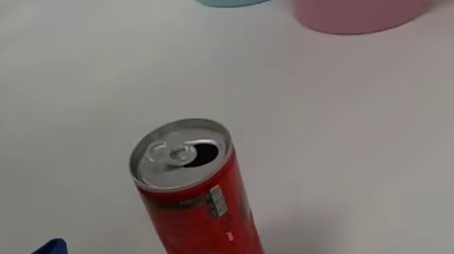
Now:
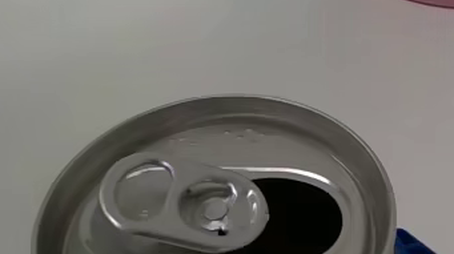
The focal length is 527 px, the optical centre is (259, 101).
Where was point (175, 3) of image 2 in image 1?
[168, 53]
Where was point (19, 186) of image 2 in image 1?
[91, 181]
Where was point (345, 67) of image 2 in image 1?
[277, 85]
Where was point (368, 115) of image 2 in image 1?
[288, 114]
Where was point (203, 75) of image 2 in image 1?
[189, 102]
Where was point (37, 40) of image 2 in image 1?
[81, 92]
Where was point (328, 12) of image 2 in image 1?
[269, 48]
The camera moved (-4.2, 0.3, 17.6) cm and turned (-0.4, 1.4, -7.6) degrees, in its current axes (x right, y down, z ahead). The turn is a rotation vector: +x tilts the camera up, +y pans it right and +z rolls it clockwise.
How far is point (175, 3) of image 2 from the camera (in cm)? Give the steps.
In image 1: (168, 53)
Lens distortion: small
Corrected for the turn = (168, 53) rotated by (0.4, -1.4, 7.6) degrees = (162, 37)
Parallax in y = 37 − 3 = 34 px
Pixels from centre = 37 − 101 = -64 px
Depth = (focal length × move down − pixels from centre × move ahead) / parallax = (527 × 0.3 − (-64) × 17.6) / 34 = (158.1 − (-1126.4)) / 34 = 1284.5 / 34 = 37.8 cm
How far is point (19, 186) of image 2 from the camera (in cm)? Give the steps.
In image 1: (91, 181)
Lens distortion: small
Corrected for the turn = (91, 181) rotated by (0.4, -1.4, 7.6) degrees = (68, 154)
Parallax in x = 68 − 19 = 49 px
Pixels from centre = 68 − 259 = -191 px
Depth = (focal length × move right − pixels from centre × move ahead) / parallax = (527 × (-4.2) − (-191) × 17.6) / 49 = (-2213.4 − (-3361.6)) / 49 = 1148.2 / 49 = 23.4 cm
